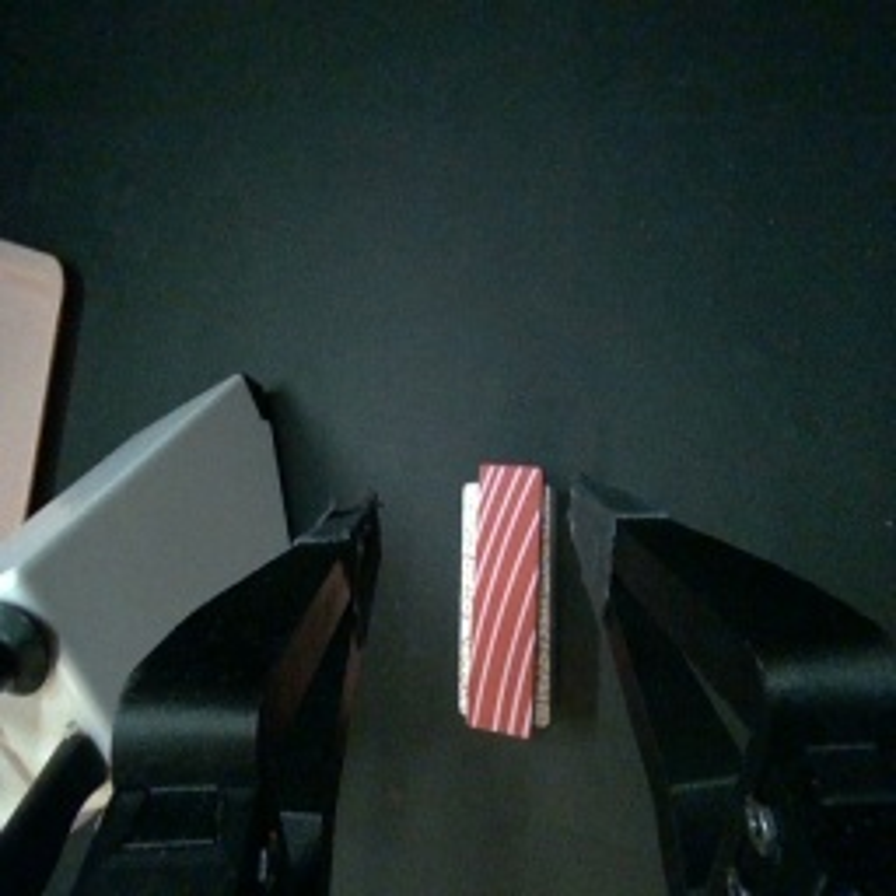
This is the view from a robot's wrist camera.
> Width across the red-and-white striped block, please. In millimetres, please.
The physical width of the red-and-white striped block comes out to 20 millimetres.
